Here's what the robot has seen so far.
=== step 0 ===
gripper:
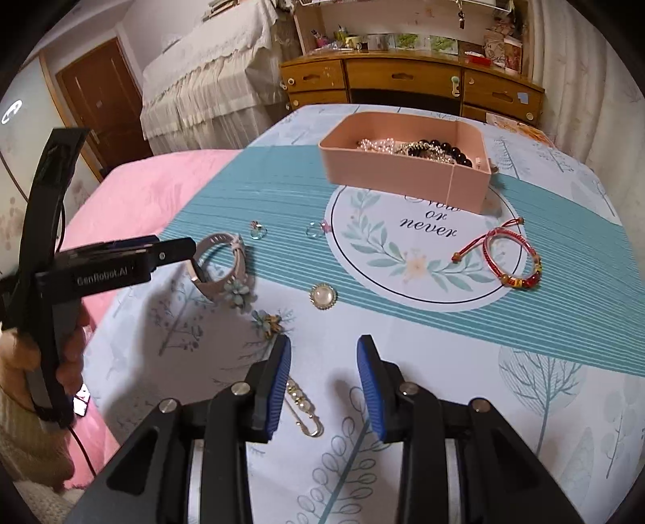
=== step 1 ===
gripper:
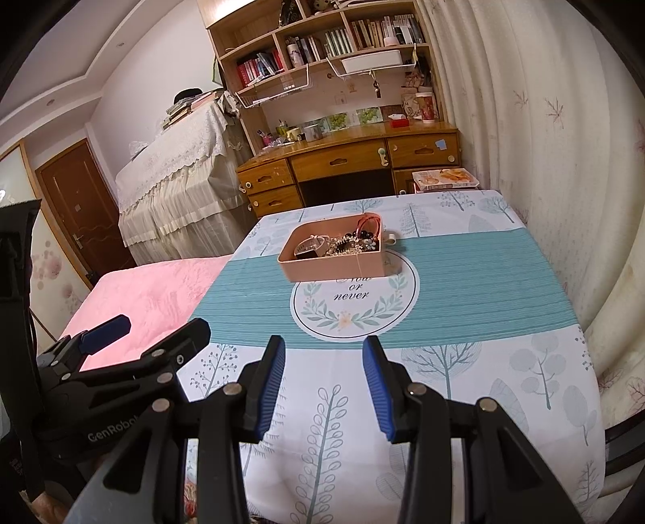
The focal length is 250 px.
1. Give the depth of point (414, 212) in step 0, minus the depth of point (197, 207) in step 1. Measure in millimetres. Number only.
-1155
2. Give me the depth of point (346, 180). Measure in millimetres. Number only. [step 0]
255
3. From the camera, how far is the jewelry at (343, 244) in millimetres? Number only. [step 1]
455
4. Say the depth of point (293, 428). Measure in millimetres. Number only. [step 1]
239
